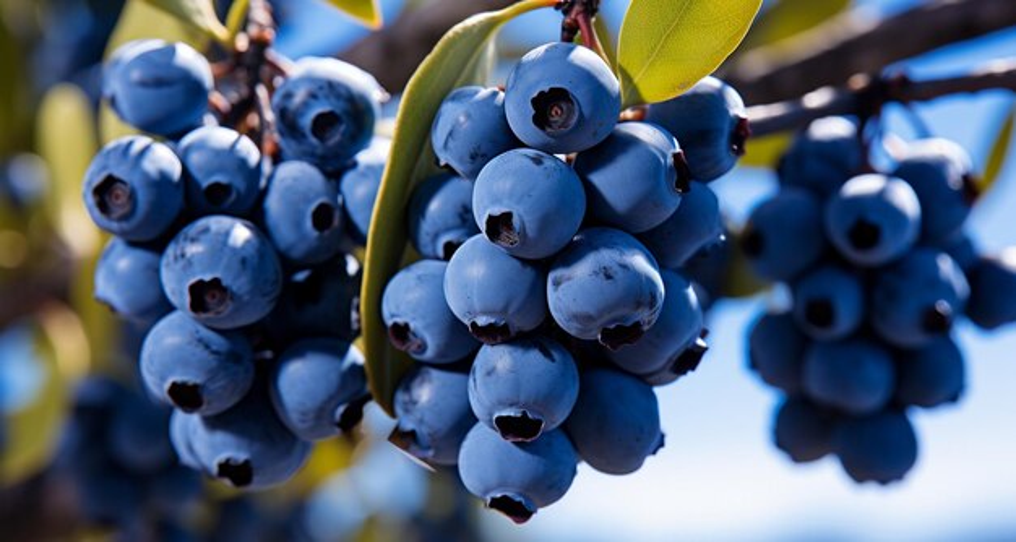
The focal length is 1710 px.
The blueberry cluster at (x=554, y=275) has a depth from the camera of 19 cm.
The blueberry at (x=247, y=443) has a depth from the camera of 22 cm.
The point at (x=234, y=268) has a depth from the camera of 21 cm.
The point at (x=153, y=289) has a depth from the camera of 22 cm.
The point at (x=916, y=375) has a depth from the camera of 26 cm.
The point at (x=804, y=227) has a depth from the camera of 26 cm.
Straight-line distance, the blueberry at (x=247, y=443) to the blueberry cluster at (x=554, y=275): 5 cm.
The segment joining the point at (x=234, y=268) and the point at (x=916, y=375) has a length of 11 cm.
